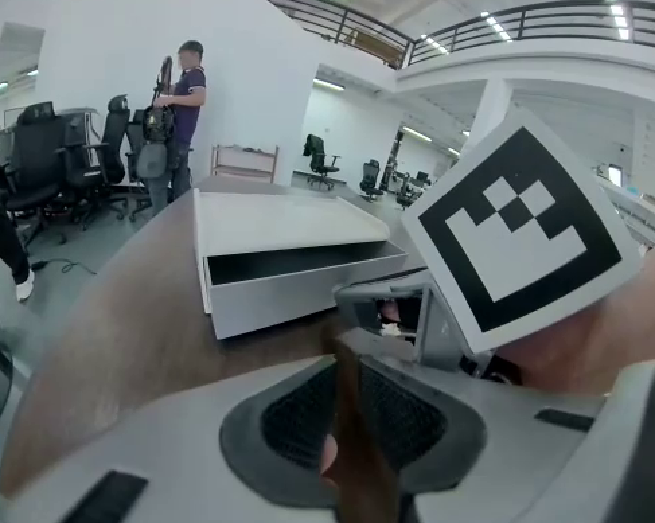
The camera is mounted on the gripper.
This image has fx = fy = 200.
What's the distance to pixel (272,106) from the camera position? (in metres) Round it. That's 2.0 m.
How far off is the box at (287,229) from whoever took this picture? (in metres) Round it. Close to 0.2 m.
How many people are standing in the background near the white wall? There is one person standing there.
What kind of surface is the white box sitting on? A brown tabletop.
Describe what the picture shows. A gripper camera looks over a brown table holding a white box with a partly open drawer, beside a black-and-white marker, with a person and office chairs in the background.
